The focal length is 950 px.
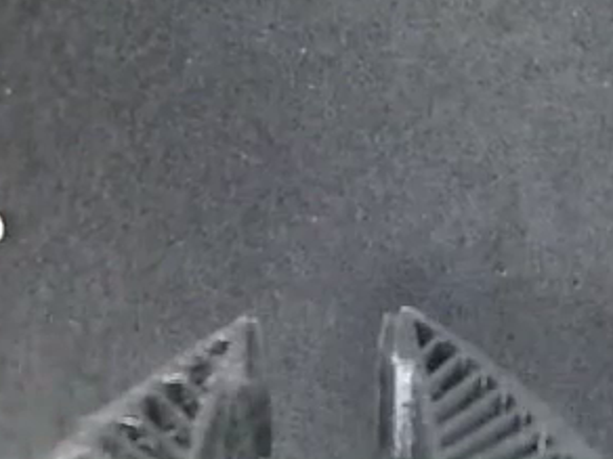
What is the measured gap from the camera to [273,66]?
0.172 metres

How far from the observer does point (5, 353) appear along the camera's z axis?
15.8cm

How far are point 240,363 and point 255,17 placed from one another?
0.075 m

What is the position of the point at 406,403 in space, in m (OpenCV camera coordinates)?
(0.013, 0.022, 0.120)

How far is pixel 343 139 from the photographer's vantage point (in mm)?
169

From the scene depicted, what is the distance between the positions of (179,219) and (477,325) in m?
0.054

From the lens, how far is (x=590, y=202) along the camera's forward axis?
0.551 ft

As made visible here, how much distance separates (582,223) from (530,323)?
2.1 centimetres

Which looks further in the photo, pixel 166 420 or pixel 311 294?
pixel 311 294

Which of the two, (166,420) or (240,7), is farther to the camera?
(240,7)

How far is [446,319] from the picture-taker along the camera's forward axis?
0.532 ft

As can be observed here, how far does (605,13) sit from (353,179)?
58mm

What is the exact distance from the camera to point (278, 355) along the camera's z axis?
0.524ft

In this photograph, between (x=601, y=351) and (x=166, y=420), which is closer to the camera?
(x=166, y=420)

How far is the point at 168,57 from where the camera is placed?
171 mm

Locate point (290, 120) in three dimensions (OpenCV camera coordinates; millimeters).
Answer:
(-3, -19, 169)

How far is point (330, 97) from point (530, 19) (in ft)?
0.133

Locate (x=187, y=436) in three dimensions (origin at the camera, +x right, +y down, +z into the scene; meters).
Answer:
(-0.014, 0.024, 0.110)

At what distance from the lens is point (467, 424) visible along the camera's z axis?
0.110m

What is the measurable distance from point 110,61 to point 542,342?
9.0 cm

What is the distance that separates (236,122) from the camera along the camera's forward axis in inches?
6.65
